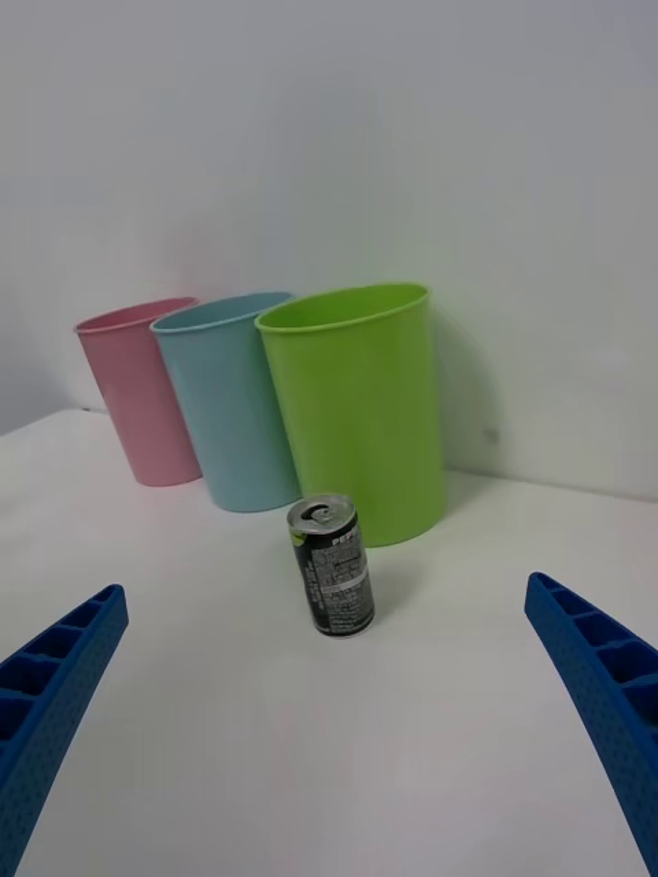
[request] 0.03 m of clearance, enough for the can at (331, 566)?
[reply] no
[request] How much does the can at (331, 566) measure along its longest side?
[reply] It's 0.110 m long.
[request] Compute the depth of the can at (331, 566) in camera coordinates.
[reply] I'd estimate 0.393 m.
